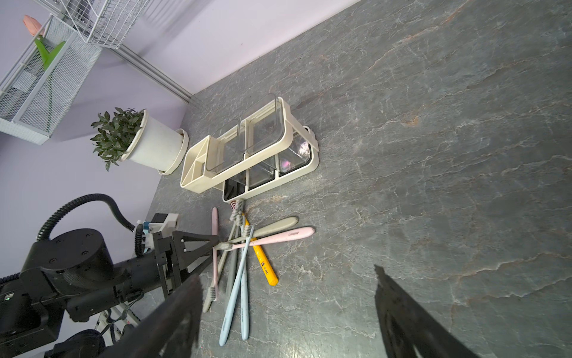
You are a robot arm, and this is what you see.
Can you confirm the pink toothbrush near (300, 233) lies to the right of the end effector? Yes
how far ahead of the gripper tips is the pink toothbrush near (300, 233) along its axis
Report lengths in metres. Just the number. 0.177
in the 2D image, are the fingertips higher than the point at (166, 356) Yes
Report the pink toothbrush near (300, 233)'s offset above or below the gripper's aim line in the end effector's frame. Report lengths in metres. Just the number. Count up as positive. -0.127
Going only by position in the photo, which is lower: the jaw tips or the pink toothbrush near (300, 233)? The jaw tips
